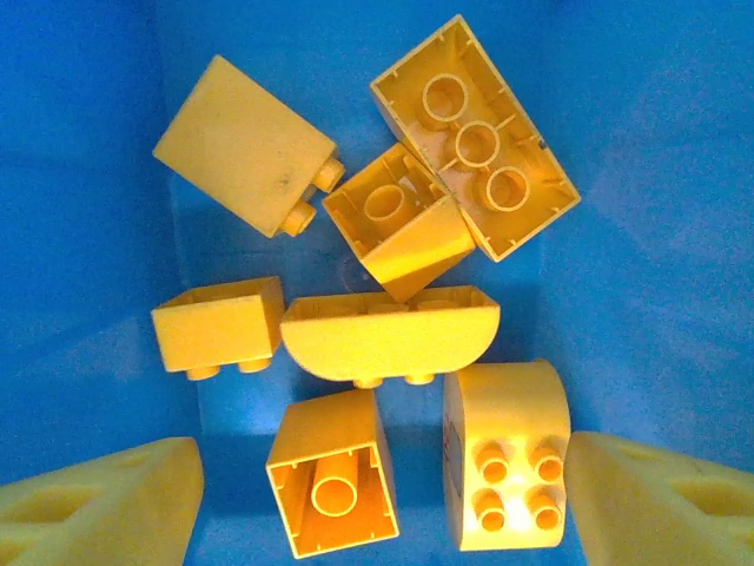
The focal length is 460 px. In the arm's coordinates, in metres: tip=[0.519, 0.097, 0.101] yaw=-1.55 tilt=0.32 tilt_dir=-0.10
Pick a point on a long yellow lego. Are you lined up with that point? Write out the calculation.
Long yellow lego: pixel (362, 339)
Where the gripper would land: (377, 387)
Offset right in the picture ≈ -0.005 m
Offset up in the picture ≈ 0.015 m
Picture right, in the arm's axes = (cos(yaw), sin(yaw)) = (cos(-1.55), sin(-1.55)) = (0.021, -1.000)
Picture up, in the arm's axes = (-sin(yaw), cos(yaw)) = (1.000, 0.021)
Move = offset right × picture right + offset up × picture up = -0.005 × (0.021, -1.000) + 0.015 × (1.000, 0.021) = (0.015, 0.005) m
Goal = tip + move = (0.519, 0.097) + (0.015, 0.005) = (0.534, 0.102) m
Distance to move = √(0.015² + 0.005²) = 0.016 m
Lined up (within 0.02 m)? 0.016 < 0.02, so yes
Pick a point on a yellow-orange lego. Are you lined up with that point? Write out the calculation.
Yellow-orange lego: pixel (445, 100)
Where the gripper would land: (377, 387)
Offset right in the picture ≈ 0.022 m
Offset up in the picture ≈ 0.083 m
Picture right, in the arm's axes = (cos(yaw), sin(yaw)) = (cos(-1.55), sin(-1.55)) = (0.021, -1.000)
Picture up, in the arm's axes = (-sin(yaw), cos(yaw)) = (1.000, 0.021)
Move = offset right × picture right + offset up × picture up = 0.022 × (0.021, -1.000) + 0.083 × (1.000, 0.021) = (0.083, -0.020) m
Goal = tip + move = (0.519, 0.097) + (0.083, -0.020) = (0.602, 0.077) m
Distance to move = √(0.083² + (-0.020)²) = 0.085 m
Lined up (within 0.02 m)? 0.085 ≥ 0.02, so no
